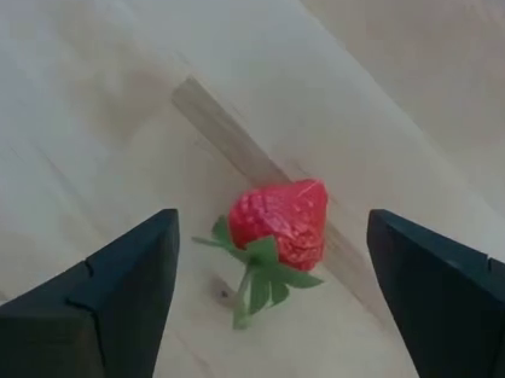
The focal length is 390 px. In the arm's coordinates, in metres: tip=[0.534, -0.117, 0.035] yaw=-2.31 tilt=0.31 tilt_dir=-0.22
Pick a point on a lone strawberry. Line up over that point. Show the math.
Lone strawberry: pixel (278, 225)
Spot straight below the gripper: (287, 217)
Offset right in the picture ≈ -0.002 m
Offset up in the picture ≈ -0.002 m
Picture right, in the arm's axes = (cos(yaw), sin(yaw)) = (cos(-2.31), sin(-2.31)) = (-0.674, -0.739)
Picture up, in the arm's axes = (-sin(yaw), cos(yaw)) = (0.739, -0.674)
Move = offset right × picture right + offset up × picture up = -0.002 × (-0.674, -0.739) + (-0.002) × (0.739, -0.674) = (0.000, 0.003) m
Target = tip + move = (0.534, -0.117) + (0.000, 0.003) = (0.534, -0.114) m
Length of the move = √(0.000² + 0.003²) = 0.003 m
Lined up before moving (within 0.02 m)? 0.003 < 0.02, so yes
